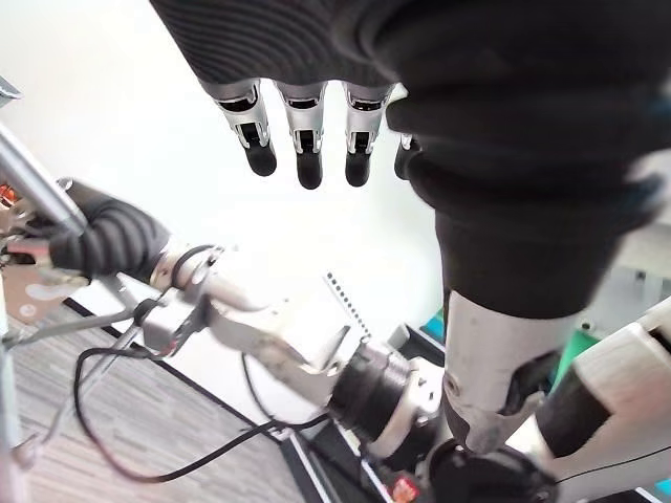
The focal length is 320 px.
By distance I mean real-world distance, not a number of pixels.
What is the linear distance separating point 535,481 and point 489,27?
0.239 metres

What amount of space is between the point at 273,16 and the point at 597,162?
0.220 feet

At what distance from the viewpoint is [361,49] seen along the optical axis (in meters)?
0.060

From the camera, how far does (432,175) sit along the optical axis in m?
0.071

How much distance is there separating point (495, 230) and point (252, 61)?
68 mm

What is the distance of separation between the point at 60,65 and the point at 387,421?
1.589m

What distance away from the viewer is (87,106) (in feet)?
3.914

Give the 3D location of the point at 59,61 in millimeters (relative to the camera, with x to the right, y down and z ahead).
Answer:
(-1008, -707, 1109)

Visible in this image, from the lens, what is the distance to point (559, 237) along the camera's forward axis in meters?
0.065

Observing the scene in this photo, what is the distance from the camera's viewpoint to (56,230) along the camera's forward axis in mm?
229

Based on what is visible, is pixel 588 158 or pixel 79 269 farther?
pixel 79 269

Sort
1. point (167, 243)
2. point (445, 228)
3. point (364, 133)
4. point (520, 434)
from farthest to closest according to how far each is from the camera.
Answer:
1. point (167, 243)
2. point (520, 434)
3. point (364, 133)
4. point (445, 228)

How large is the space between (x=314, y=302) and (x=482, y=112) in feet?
0.727

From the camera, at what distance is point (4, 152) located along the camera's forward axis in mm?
200

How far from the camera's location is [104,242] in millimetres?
237

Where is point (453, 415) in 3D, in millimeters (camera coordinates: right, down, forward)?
(43, 61, 125)

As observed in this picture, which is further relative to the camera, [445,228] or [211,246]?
[211,246]

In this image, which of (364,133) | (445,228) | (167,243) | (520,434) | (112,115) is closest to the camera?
(445,228)

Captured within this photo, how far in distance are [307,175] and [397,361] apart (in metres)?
0.151

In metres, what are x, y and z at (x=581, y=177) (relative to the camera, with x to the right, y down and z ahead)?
(0.045, -0.016, 0.060)

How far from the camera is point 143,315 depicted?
0.270 meters

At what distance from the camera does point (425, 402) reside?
0.718 ft
